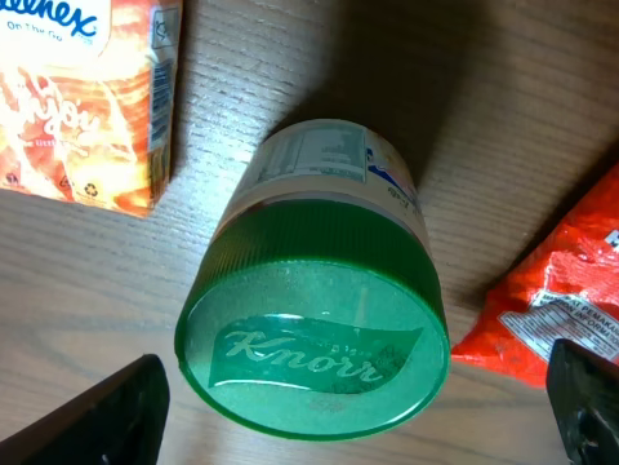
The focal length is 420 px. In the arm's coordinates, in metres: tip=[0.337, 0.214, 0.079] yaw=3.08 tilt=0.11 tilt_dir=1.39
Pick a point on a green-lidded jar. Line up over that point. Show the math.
Green-lidded jar: at (312, 335)
Going straight down, the gripper lands at: (346, 375)
Error right in the picture ≈ -0.008 m
Error up in the picture ≈ 0.012 m
Picture right, in the arm's axes = (cos(yaw), sin(yaw)) = (cos(3.08), sin(3.08)) = (-0.998, 0.062)
Picture up, in the arm's axes = (-sin(yaw), cos(yaw)) = (-0.062, -0.998)
Move = error right · picture right + error up · picture up = -0.008 · (-0.998, 0.062) + 0.012 · (-0.062, -0.998) = (0.007, -0.012) m
Target = tip + move = (0.337, 0.214) + (0.007, -0.012) = (0.344, 0.202) m
Distance to move = √(0.007² + (-0.012)²) = 0.014 m
Lined up already (within 0.02 m)? 0.014 < 0.02, so yes
